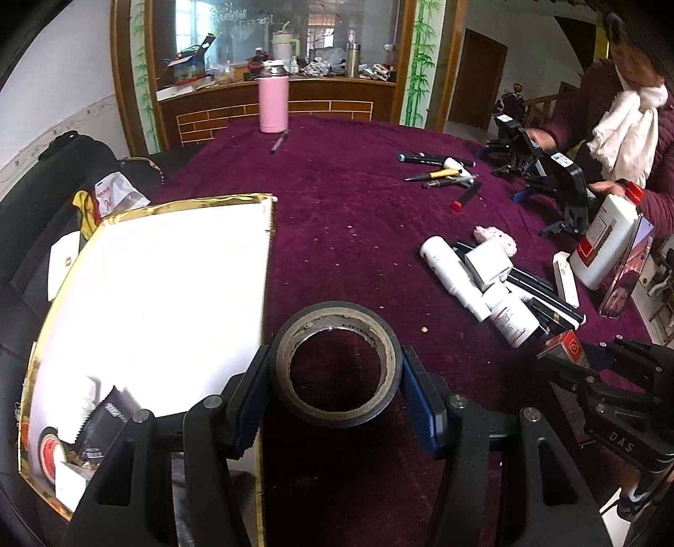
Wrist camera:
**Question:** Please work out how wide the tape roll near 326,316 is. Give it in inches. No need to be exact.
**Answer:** 2 inches.

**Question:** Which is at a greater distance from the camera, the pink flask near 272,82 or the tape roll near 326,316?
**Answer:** The pink flask.

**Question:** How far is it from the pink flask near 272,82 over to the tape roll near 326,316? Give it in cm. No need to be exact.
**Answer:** 56 centimeters.

